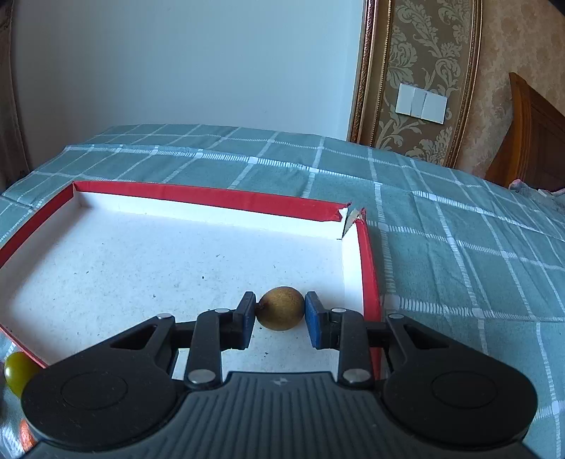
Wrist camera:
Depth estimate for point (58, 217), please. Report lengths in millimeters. 222
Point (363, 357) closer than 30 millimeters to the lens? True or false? false
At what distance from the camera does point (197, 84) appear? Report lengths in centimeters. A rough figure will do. 65
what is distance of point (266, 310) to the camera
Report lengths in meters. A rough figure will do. 0.14
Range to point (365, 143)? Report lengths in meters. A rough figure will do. 0.69
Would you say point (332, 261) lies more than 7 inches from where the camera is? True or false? true
